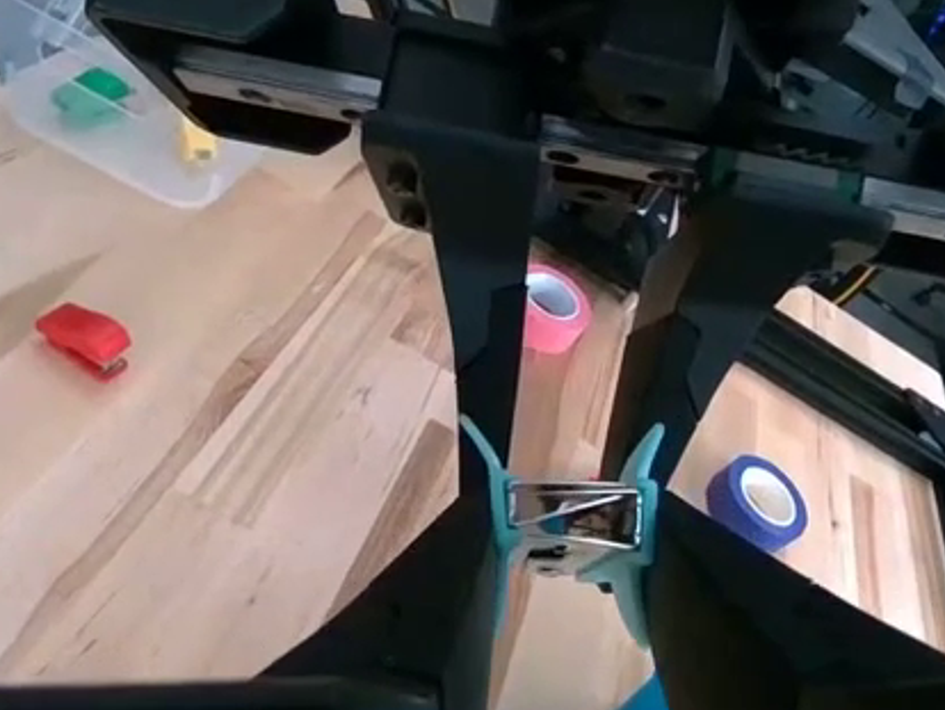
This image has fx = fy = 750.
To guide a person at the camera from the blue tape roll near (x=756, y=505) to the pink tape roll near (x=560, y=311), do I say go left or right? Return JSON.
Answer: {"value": "left"}
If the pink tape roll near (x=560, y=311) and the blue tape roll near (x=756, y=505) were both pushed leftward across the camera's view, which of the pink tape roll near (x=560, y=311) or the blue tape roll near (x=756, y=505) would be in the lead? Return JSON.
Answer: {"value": "the pink tape roll"}
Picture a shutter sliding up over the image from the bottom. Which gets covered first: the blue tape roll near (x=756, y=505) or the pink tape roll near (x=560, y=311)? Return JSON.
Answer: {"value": "the blue tape roll"}
